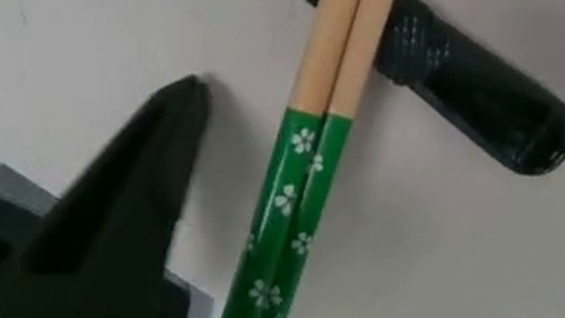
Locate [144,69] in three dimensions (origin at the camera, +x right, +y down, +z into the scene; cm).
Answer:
(-2.7, -1.8, 12.0)

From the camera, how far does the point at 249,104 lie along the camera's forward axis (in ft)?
0.391

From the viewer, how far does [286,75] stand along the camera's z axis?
0.116m

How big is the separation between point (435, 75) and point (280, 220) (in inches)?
1.50

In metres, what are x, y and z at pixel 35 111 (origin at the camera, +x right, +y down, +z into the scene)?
(-0.049, -0.010, 0.127)

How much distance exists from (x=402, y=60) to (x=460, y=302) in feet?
0.184

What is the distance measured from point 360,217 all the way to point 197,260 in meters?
0.037

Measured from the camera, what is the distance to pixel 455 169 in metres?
0.117

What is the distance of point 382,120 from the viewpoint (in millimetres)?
116

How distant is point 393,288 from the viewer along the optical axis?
0.128 m

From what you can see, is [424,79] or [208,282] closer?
[424,79]

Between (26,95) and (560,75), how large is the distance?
0.107m

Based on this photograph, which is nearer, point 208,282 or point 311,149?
point 311,149

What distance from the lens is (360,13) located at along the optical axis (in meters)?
0.098

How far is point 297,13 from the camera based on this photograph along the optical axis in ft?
0.364

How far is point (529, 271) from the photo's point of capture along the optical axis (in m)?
0.121

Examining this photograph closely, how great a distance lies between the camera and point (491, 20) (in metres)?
0.108

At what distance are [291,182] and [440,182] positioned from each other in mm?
34

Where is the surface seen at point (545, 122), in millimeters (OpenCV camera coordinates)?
(49, -6, 103)
